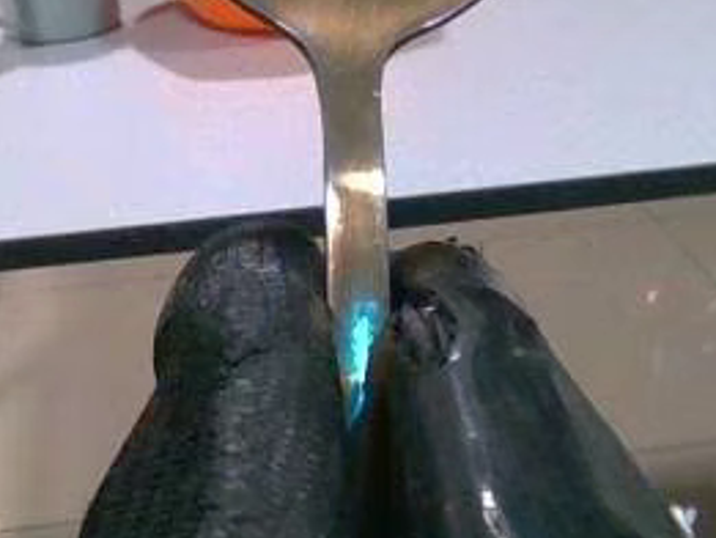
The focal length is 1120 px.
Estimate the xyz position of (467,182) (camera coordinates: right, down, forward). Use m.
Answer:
(0.046, -0.037, 0.482)

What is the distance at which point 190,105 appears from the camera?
0.572 metres

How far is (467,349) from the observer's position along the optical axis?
0.077 m

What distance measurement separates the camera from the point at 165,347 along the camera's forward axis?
8.9 cm

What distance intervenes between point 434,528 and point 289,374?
0.016 meters

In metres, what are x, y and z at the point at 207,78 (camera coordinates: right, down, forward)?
(-0.082, -0.104, 0.601)

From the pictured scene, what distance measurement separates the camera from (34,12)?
0.644m

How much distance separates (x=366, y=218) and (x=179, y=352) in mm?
25

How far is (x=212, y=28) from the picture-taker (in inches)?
26.43

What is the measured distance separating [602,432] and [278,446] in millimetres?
21

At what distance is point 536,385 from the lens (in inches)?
2.89

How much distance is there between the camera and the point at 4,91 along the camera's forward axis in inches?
23.45

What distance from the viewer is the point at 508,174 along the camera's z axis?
0.485m

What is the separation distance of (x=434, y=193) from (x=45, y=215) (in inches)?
6.52

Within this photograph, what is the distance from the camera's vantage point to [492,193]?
0.475 m

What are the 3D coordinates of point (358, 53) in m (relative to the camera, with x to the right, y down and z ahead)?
(0.000, -0.021, 0.108)
